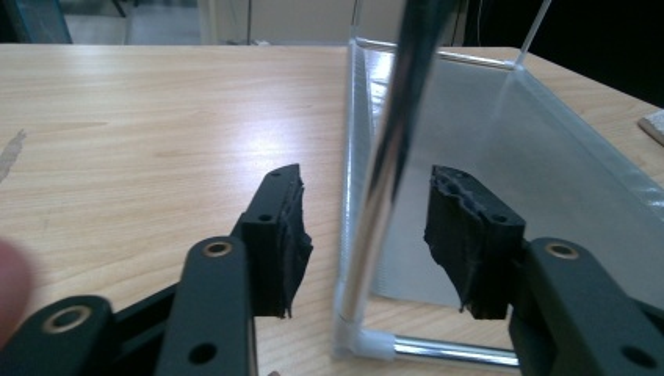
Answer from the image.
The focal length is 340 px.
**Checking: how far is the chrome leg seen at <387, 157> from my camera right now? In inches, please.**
about 3.7 inches

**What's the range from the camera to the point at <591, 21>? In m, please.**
about 1.059 meters

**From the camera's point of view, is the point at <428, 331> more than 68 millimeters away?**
yes

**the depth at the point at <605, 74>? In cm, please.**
about 103.0 centimeters

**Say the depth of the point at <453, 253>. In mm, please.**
about 87 millimeters

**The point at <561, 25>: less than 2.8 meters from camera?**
yes

